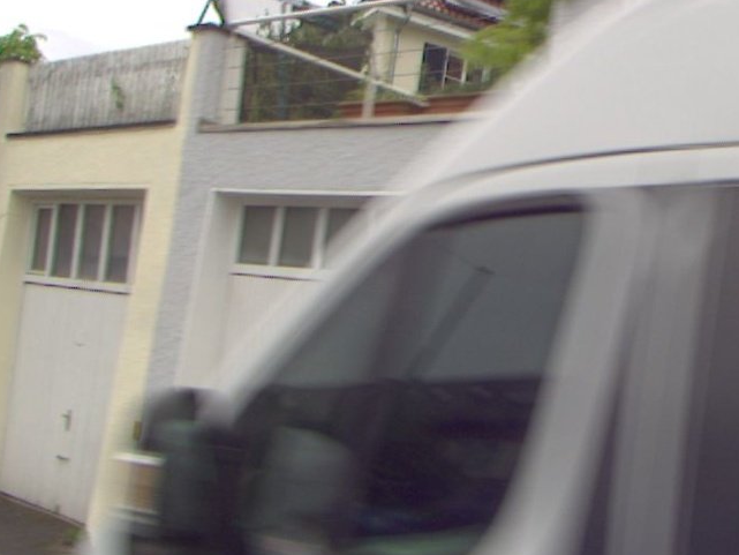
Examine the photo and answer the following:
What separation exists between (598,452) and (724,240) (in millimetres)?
380

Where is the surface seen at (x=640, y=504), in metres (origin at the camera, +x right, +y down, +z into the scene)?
(0.41, 0.33, 1.66)

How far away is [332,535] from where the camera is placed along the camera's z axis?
220cm

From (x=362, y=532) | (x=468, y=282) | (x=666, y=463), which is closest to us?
(x=666, y=463)

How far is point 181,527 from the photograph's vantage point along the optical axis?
227cm

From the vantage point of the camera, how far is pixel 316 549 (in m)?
2.29

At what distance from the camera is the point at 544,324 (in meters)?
2.98

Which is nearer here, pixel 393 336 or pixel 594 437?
pixel 594 437

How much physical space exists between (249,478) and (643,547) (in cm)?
95

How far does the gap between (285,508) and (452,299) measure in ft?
1.95

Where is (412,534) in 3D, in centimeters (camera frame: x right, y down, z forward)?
(8, 48, 218)

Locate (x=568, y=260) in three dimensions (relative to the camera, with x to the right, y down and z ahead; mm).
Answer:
(360, -31, 2051)

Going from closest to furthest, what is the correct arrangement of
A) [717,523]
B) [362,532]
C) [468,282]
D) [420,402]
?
[717,523]
[362,532]
[468,282]
[420,402]

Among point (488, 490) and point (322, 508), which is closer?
point (488, 490)

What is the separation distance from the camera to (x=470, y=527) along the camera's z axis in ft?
6.71

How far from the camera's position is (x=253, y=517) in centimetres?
234

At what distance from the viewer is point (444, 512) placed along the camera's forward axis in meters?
2.05

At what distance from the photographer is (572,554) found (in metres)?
1.76

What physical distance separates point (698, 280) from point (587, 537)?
1.41ft

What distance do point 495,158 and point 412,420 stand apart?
3.21ft

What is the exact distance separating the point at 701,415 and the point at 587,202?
1.48 feet

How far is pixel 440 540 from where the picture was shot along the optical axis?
6.54 ft

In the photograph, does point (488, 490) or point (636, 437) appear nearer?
point (636, 437)
